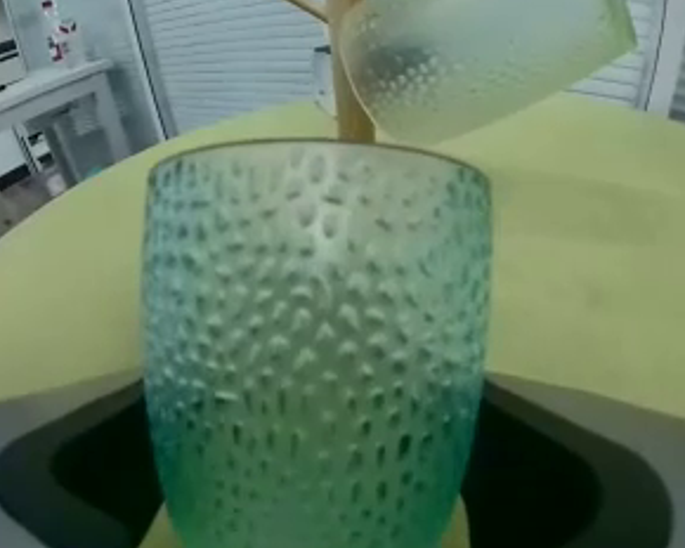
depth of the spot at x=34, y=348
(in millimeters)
154 millimeters.
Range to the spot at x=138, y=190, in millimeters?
275 millimeters.
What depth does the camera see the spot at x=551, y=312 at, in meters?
0.159 meters.
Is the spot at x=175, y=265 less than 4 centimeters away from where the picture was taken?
No.
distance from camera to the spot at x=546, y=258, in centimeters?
18.5 centimeters.
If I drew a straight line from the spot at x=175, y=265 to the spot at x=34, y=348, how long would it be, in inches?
6.1 inches.
